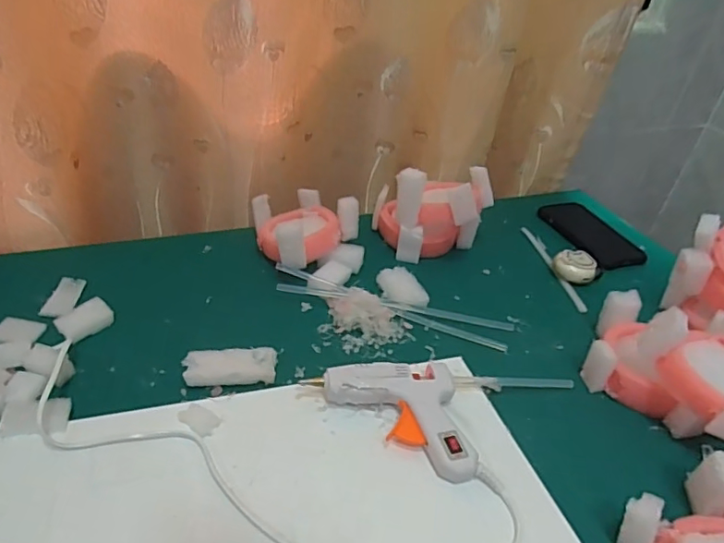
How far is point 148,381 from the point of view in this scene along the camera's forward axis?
1.605 ft

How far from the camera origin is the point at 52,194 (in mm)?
608

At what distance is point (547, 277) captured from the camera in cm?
69.8

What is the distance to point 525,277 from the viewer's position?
69.5cm

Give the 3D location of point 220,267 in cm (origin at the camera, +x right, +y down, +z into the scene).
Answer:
(-17.5, -0.5, 64.1)

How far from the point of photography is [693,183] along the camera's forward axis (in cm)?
115.2

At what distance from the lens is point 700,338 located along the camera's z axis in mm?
545

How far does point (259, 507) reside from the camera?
1.306ft

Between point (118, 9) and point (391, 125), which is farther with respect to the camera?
point (391, 125)

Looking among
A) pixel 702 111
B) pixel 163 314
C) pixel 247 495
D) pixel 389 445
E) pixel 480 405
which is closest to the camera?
pixel 247 495

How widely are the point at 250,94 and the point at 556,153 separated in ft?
1.631

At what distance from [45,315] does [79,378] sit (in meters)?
0.096

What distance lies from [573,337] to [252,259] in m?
0.386

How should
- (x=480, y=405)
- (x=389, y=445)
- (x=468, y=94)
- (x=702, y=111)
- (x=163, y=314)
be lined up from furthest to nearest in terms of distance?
(x=702, y=111) → (x=468, y=94) → (x=163, y=314) → (x=480, y=405) → (x=389, y=445)

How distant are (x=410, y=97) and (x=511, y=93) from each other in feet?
0.597

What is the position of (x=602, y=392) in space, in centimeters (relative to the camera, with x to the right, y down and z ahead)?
(23.8, 12.1, 54.9)

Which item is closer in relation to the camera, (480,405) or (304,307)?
(480,405)

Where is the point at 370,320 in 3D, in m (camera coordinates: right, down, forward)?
(0.008, 0.053, 0.570)

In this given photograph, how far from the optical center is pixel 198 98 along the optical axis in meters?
0.678

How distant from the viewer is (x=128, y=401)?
46.7 cm

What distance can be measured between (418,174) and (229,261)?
25.6 cm

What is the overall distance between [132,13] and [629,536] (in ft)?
2.345

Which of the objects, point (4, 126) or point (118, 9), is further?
point (118, 9)
